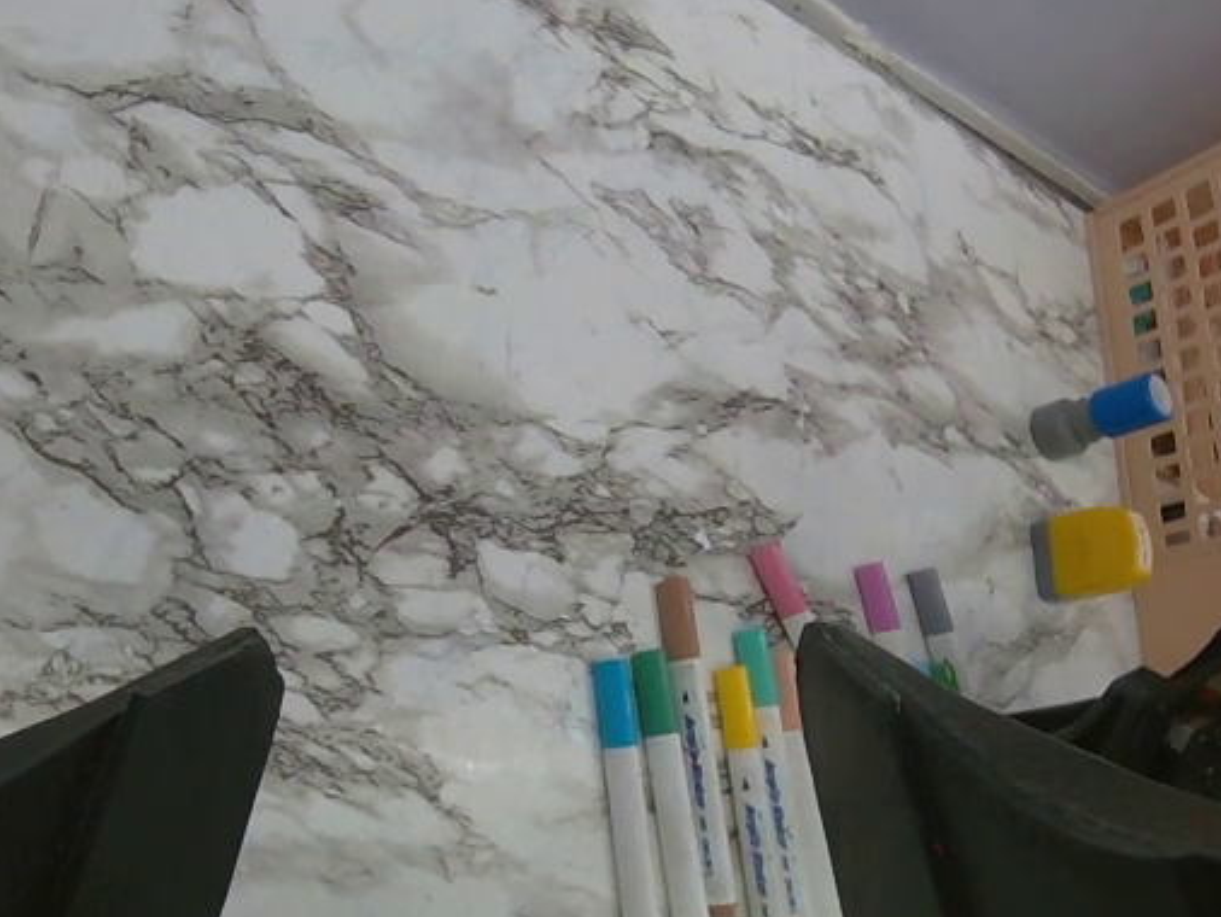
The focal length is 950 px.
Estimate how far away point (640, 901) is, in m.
0.31
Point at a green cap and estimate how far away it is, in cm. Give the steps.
Position in the image: (655, 696)
Edge pixels: (649, 650), (660, 733)
Span in pixels = √((660 - 649)² + (733 - 650)²) = 84 px
True span ≈ 3.0 cm
Distance = focal length × true span / span in pixels = 950 × 3.0 / 84 = 33.9 cm
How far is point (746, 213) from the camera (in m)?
0.44
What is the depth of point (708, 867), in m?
0.33
